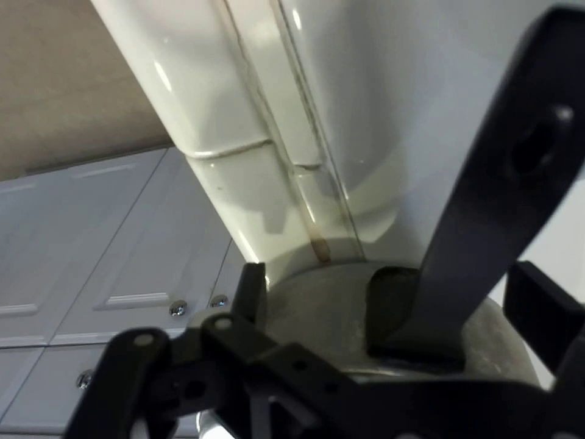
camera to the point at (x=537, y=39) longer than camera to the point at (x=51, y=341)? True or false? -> false
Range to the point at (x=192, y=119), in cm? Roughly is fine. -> roughly 16 centimetres
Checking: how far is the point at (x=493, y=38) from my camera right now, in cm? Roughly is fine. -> roughly 14 centimetres
